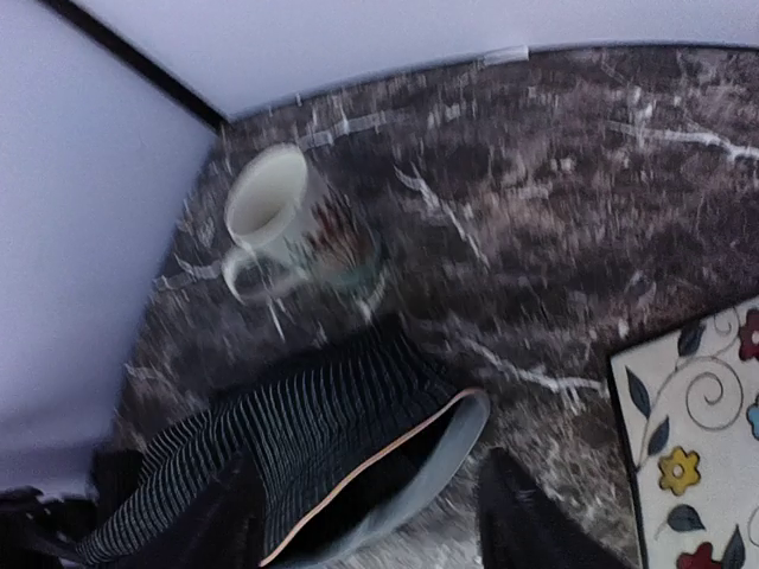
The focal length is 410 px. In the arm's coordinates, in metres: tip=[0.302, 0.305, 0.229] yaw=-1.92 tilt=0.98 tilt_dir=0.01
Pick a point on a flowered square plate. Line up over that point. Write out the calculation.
Flowered square plate: at (683, 385)
Spot straight below the gripper: (512, 467)
Gap right in the picture: about 0.138 m
Gap up in the picture: about 0.036 m
Picture right, in the arm's axes = (cos(yaw), sin(yaw)) = (cos(-1.92), sin(-1.92)) = (-0.342, -0.940)
Picture up, in the arm's axes = (-sin(yaw), cos(yaw)) = (0.940, -0.342)
Move = gap right * picture right + gap up * picture up = 0.138 * (-0.342, -0.940) + 0.036 * (0.940, -0.342) = (-0.013, -0.142) m
Goal = tip + move = (0.302, 0.305) + (-0.013, -0.142) = (0.289, 0.163) m
Length of the move = sqrt((-0.013)^2 + (-0.142)^2) = 0.143 m
Already lined up (within 0.02 m)? 0.143 >= 0.02, so no
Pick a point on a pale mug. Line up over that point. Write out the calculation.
Pale mug: at (286, 216)
Spot straight below the gripper: (512, 467)
Gap right in the picture: about -0.124 m
Gap up in the picture: about 0.185 m
Picture right, in the arm's axes = (cos(yaw), sin(yaw)) = (cos(-1.92), sin(-1.92)) = (-0.342, -0.940)
Picture up, in the arm's axes = (-sin(yaw), cos(yaw)) = (0.940, -0.342)
Move = gap right * picture right + gap up * picture up = -0.124 * (-0.342, -0.940) + 0.185 * (0.940, -0.342) = (0.216, 0.053) m
Goal = tip + move = (0.302, 0.305) + (0.216, 0.053) = (0.518, 0.358) m
Length of the move = sqrt(0.216^2 + 0.053^2) = 0.222 m
Already lined up (within 0.02 m)? 0.222 >= 0.02, so no
